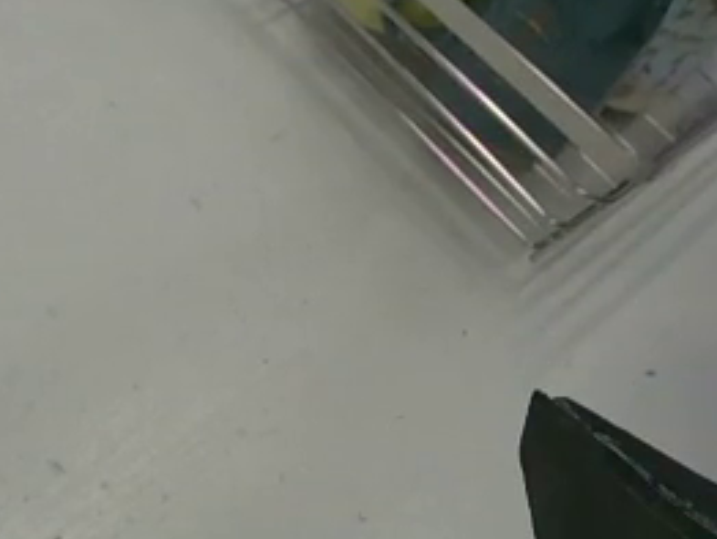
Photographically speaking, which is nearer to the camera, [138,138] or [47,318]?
[47,318]

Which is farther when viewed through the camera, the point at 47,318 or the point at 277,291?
the point at 277,291

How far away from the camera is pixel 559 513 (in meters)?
0.139

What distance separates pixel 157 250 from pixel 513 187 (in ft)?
0.634

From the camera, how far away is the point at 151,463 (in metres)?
0.417

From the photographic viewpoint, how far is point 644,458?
0.404ft

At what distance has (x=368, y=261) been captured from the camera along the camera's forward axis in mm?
506

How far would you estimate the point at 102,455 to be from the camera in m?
0.411

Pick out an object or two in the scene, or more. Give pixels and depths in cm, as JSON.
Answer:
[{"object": "rack", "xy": [515, 206], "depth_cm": 55.7}]

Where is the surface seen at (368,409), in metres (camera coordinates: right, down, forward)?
(0.003, 0.060, 0.464)

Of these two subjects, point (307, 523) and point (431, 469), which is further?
point (431, 469)

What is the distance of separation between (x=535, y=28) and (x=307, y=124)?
123mm

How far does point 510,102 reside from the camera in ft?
1.705

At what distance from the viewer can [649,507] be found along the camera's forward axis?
113 mm

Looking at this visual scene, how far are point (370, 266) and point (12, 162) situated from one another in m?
0.171

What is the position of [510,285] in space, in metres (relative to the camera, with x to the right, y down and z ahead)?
(0.073, 0.008, 0.528)

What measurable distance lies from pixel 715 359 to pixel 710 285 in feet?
0.148

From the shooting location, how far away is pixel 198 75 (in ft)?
1.740
